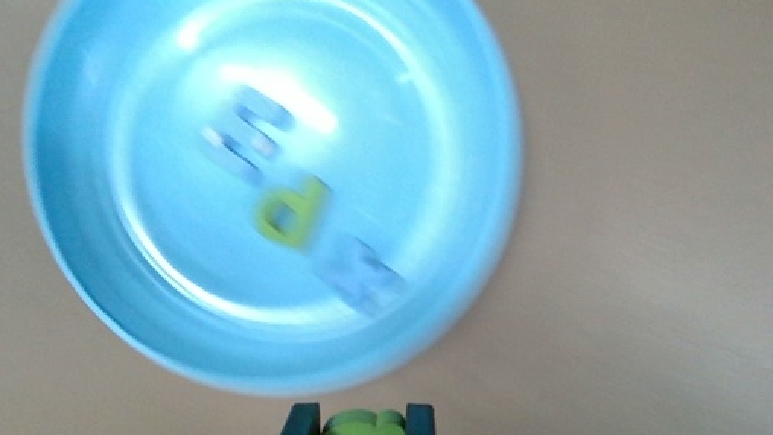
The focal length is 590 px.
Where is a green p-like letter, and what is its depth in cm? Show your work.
Pixel: (286, 216)
Endpoints: (263, 196), (315, 218)
Apparent size = sqrt((315 - 263)^2 + (218 - 196)^2) = 56 px
Actual size ≈ 2.4 cm
Depth = focal length * actual size / apparent size = 590 * 2.4 / 56 = 25.3 cm
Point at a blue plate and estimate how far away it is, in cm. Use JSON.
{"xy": [273, 131], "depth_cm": 25.3}
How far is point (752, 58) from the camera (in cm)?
25.1
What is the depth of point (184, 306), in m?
0.26
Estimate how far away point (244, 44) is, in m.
0.25
